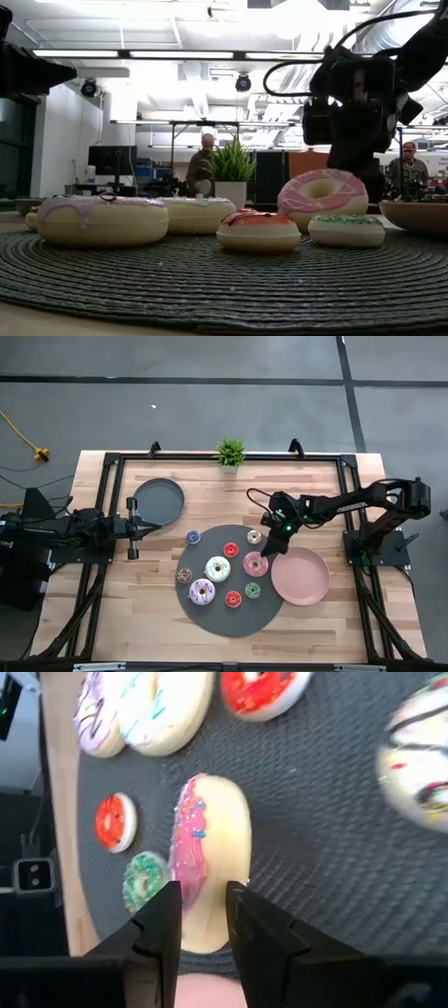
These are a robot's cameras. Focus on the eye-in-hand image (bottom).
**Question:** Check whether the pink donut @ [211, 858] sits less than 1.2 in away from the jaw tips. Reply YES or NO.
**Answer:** YES.

